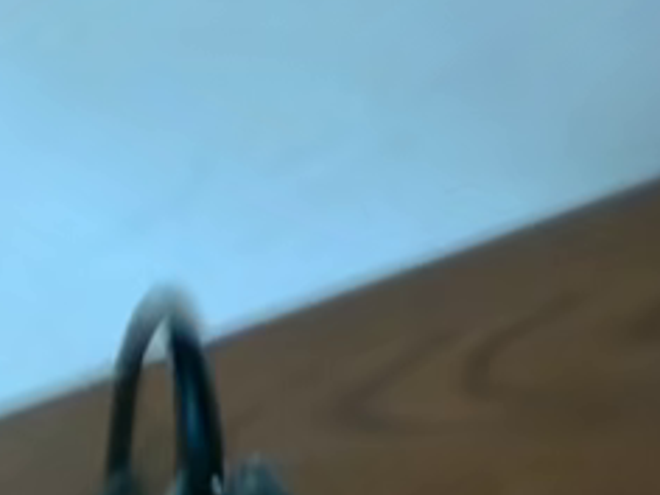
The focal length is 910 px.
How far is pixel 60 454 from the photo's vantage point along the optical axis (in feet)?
2.539

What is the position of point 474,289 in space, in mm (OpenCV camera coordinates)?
(95, 28, 648)

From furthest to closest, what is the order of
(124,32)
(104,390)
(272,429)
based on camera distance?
1. (104,390)
2. (272,429)
3. (124,32)

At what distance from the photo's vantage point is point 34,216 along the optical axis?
645 millimetres

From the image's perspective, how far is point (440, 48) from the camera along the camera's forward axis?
54.5 cm

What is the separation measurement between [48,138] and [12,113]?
30 mm

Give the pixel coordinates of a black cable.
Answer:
(183, 390)

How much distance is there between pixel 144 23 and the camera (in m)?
0.528

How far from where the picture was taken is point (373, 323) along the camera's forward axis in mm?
677

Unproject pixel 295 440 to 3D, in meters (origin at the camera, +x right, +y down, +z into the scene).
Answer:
(-0.027, 0.136, 0.651)

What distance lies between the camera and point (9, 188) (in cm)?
62.6

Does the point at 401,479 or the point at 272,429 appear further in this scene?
the point at 272,429

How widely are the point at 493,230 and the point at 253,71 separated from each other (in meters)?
0.212

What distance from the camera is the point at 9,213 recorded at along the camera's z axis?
2.109 feet

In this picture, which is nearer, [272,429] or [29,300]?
[272,429]

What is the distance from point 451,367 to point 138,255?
0.241 meters

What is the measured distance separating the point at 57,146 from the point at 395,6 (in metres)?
0.242

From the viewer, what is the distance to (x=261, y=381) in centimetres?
70.1
